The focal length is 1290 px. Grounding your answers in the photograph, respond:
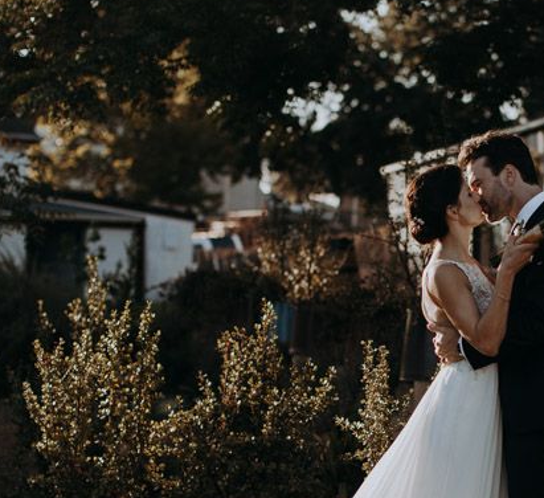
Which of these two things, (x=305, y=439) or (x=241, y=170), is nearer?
(x=305, y=439)

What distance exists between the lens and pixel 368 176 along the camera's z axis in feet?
89.5

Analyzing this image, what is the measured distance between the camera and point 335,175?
27748mm

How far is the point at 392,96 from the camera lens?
85.6ft

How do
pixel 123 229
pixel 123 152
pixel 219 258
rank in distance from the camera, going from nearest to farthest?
pixel 219 258 < pixel 123 229 < pixel 123 152

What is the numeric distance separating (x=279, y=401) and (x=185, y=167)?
4413 cm

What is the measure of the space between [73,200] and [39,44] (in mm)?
16831

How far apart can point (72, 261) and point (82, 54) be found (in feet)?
31.9

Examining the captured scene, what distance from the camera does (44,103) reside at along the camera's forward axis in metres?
13.6

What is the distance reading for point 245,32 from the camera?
14.5m

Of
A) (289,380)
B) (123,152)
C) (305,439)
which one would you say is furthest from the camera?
(123,152)

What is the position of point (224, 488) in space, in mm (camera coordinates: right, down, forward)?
(-282, 1409, 7553)

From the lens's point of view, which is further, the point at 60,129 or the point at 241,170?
the point at 241,170

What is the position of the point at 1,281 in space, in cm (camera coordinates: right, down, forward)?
(-316, 38, 1515)

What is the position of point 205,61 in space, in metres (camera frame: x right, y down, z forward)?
(-0.77, -2.17, 15.08)

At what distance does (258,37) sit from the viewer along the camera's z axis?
14.8m

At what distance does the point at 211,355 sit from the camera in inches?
526

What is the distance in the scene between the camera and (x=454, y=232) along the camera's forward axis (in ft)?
17.6

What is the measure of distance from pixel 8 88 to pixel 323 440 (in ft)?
23.1

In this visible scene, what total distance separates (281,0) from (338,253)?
3.11 m

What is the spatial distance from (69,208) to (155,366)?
22204 millimetres

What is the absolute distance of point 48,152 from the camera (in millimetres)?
55502
